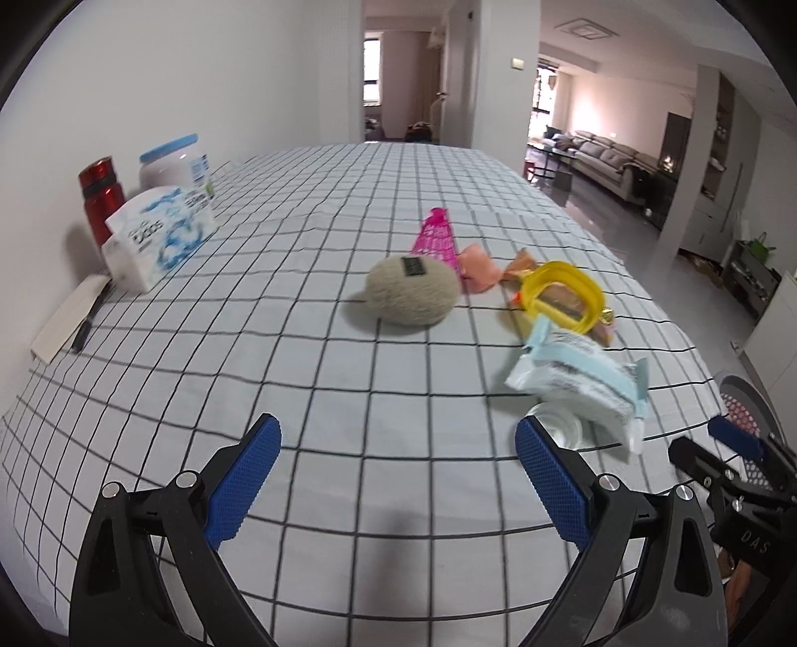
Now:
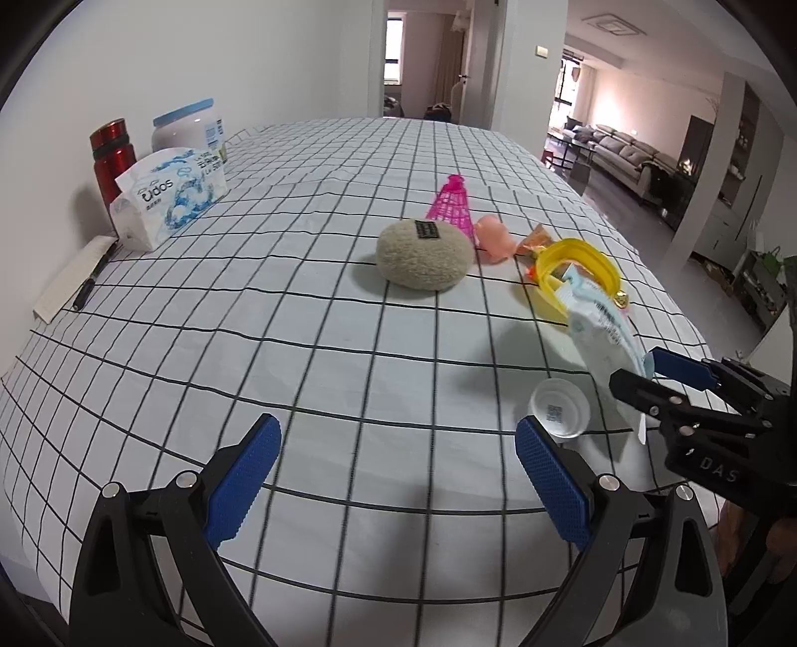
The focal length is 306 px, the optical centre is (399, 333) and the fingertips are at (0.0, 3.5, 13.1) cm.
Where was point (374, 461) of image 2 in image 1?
[377, 493]
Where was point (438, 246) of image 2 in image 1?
[425, 282]
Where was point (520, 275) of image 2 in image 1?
[506, 301]
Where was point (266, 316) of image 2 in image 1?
[264, 359]
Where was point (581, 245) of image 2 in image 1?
[564, 267]
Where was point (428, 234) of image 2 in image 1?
[414, 271]
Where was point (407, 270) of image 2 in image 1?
[397, 308]
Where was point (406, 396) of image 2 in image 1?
[403, 431]
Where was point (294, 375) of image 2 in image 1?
[296, 416]
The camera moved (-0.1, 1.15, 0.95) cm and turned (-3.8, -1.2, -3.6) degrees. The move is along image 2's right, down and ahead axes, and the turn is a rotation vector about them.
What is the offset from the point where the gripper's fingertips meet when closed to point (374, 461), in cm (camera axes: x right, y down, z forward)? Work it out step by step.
Match in image 1: (377, 493)
Lens distortion: too large to triangulate
Depth ≈ 14.7 cm
Right of the camera ≈ -1.2 cm
Down from the camera ≈ 6.6 cm
From the fingertips = (right, down, depth) − fingertips = (-1.2, 6.6, 14.7) − (0.0, 3.5, 13.1) = (-1.2, 3.1, 1.6) cm
Is that point where the fingertips would close? no
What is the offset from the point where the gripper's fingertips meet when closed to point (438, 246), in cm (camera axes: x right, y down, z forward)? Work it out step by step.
Match in image 1: (425, 282)
Lens distortion: too large to triangulate
Depth ≈ 21.8 cm
Right of the camera ≈ 2.9 cm
Down from the camera ≈ -6.4 cm
From the fingertips = (right, down, depth) − fingertips = (2.9, -6.4, 21.8) − (0.0, 3.5, 13.1) = (2.9, -9.9, 8.7) cm
Is that point where the fingertips would close? no
